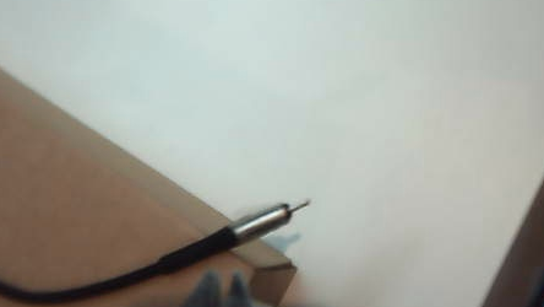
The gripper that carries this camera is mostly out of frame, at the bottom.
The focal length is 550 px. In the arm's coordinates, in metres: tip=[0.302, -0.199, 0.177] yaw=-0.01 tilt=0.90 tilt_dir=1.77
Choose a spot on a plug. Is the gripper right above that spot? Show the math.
Plug: pixel (270, 215)
Spot straight below the gripper: (344, 291)
Error right in the picture ~ -0.012 m
Error up in the picture ~ 0.021 m
Picture right, in the arm's axes = (cos(yaw), sin(yaw)) = (cos(-0.01), sin(-0.01)) = (1.000, -0.010)
Picture up, in the arm's axes = (-sin(yaw), cos(yaw)) = (0.010, 1.000)
Move = error right * picture right + error up * picture up = -0.012 * (1.000, -0.010) + 0.021 * (0.010, 1.000) = (-0.012, 0.021) m
New position = tip + move = (0.302, -0.199) + (-0.012, 0.021) = (0.290, -0.178) m
Length of the move = sqrt((-0.012)**2 + 0.021**2) = 0.024 m
Lined up (within 0.02 m)? 0.024 >= 0.02, so no
